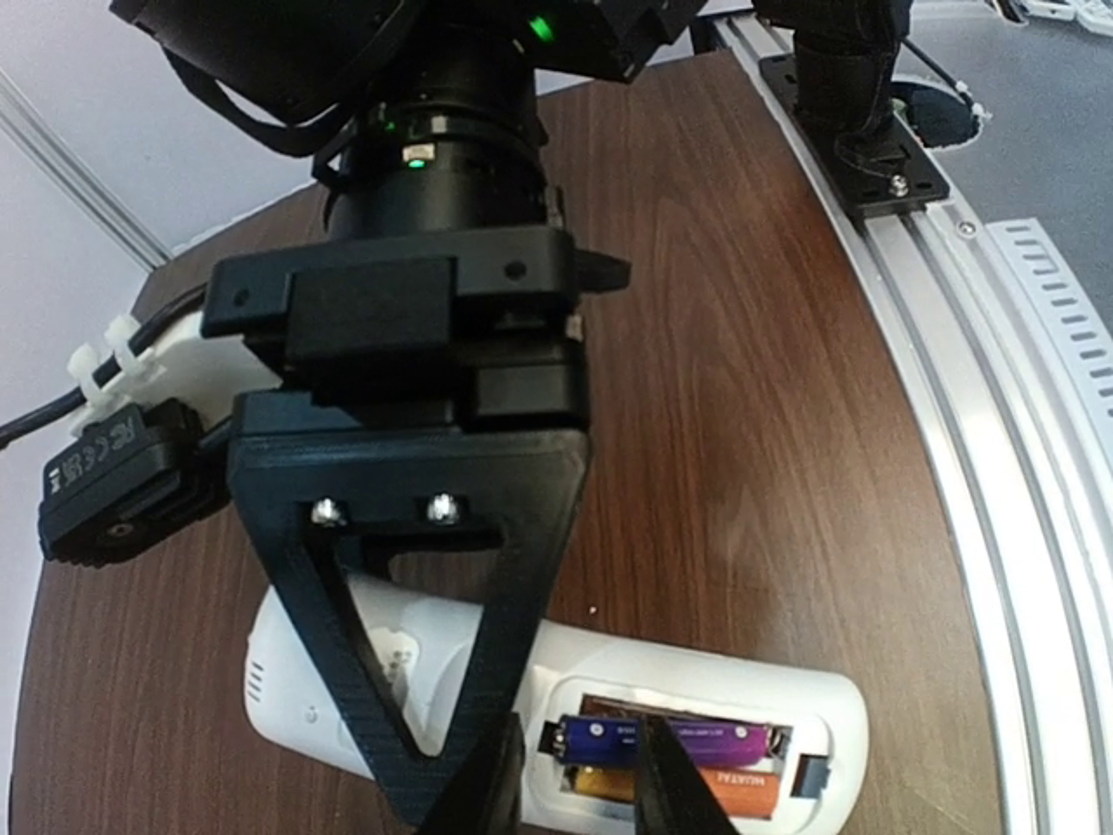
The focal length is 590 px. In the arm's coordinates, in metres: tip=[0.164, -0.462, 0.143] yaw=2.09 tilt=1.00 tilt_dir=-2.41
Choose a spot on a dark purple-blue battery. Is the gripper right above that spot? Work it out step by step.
Dark purple-blue battery: pixel (585, 740)
Where the gripper would land: (593, 740)
Error right in the picture ~ -0.001 m
Error up in the picture ~ 0.000 m
Picture right, in the arm's axes = (cos(yaw), sin(yaw)) = (cos(2.09), sin(2.09)) = (-0.496, 0.868)
Picture up, in the arm's axes = (-sin(yaw), cos(yaw)) = (-0.868, -0.496)
Move = error right * picture right + error up * picture up = -0.001 * (-0.496, 0.868) + 0.000 * (-0.868, -0.496) = (0.000, -0.001) m
Goal = tip + move = (0.164, -0.462) + (0.000, -0.001) = (0.164, -0.463) m
Length of the move = sqrt(0.000**2 + (-0.001)**2) = 0.001 m
Lined up (within 0.02 m)? 0.001 < 0.02, so yes
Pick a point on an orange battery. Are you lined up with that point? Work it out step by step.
Orange battery: pixel (743, 792)
Where the gripper would land: (593, 740)
Error right in the picture ~ 0.026 m
Error up in the picture ~ -0.013 m
Picture right, in the arm's axes = (cos(yaw), sin(yaw)) = (cos(2.09), sin(2.09)) = (-0.496, 0.868)
Picture up, in the arm's axes = (-sin(yaw), cos(yaw)) = (-0.868, -0.496)
Move = error right * picture right + error up * picture up = 0.026 * (-0.496, 0.868) + (-0.013) * (-0.868, -0.496) = (-0.002, 0.029) m
Goal = tip + move = (0.164, -0.462) + (-0.002, 0.029) = (0.162, -0.433) m
Length of the move = sqrt((-0.002)**2 + 0.029**2) = 0.029 m
Lined up (within 0.02 m)? 0.029 >= 0.02, so no
